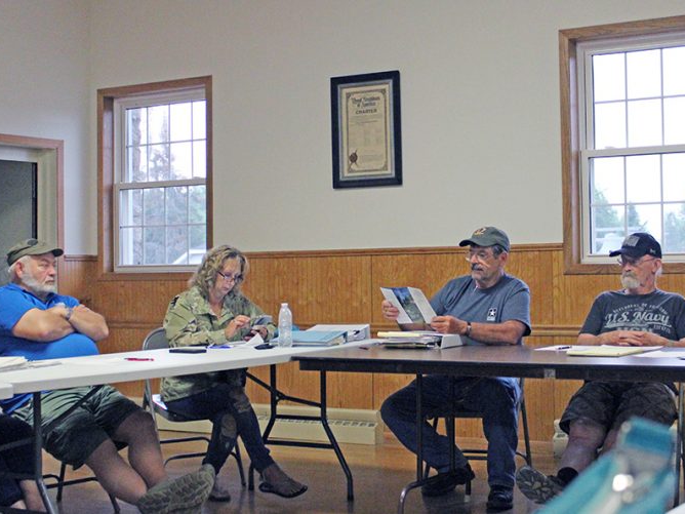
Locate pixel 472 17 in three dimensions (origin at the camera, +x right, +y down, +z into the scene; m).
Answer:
(0.72, -1.32, 5.22)

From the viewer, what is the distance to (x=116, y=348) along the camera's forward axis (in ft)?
20.5

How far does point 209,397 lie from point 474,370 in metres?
1.17

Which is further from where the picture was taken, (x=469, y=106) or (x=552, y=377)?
(x=469, y=106)

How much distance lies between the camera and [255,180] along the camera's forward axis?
582 cm

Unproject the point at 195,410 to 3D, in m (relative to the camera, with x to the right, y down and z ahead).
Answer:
(-0.60, 0.62, 3.83)

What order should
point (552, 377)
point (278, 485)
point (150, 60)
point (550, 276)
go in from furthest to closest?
point (150, 60) → point (550, 276) → point (278, 485) → point (552, 377)

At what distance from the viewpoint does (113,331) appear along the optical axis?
625 centimetres

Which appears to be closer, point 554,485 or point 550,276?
point 554,485

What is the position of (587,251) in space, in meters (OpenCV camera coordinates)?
(1.30, -0.03, 5.01)

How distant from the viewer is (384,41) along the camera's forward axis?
5.46m

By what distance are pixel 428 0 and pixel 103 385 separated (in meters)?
3.15

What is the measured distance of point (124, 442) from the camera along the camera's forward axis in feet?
10.9

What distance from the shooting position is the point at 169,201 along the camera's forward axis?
624 centimetres

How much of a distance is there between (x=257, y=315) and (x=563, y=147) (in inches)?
74.6

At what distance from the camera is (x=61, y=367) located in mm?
2995

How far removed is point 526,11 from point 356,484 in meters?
2.65

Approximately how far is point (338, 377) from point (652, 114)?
2.26m

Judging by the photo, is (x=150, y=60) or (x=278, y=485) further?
(x=150, y=60)

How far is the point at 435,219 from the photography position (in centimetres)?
532

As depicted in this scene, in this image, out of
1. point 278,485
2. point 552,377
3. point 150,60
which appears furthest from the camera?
point 150,60

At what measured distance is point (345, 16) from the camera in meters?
5.58

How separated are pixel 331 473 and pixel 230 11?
3.01 metres
